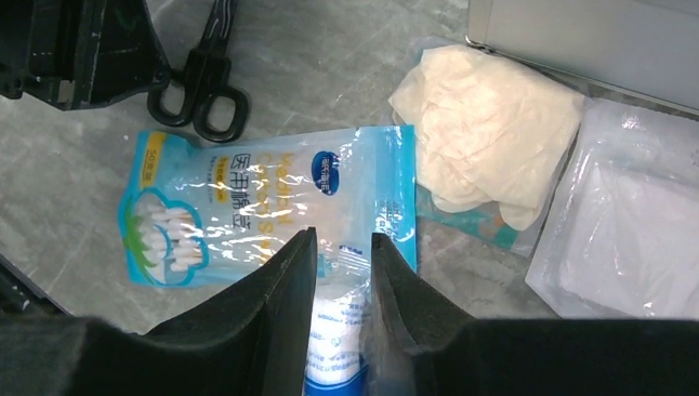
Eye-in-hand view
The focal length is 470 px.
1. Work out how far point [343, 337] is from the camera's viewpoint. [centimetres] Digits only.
22.9
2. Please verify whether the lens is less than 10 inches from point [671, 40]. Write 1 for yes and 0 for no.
1
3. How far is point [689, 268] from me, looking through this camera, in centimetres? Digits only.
20.3
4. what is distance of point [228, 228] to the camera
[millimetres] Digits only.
257
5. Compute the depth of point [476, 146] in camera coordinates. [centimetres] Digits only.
22.7
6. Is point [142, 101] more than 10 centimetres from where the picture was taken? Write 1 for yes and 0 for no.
1
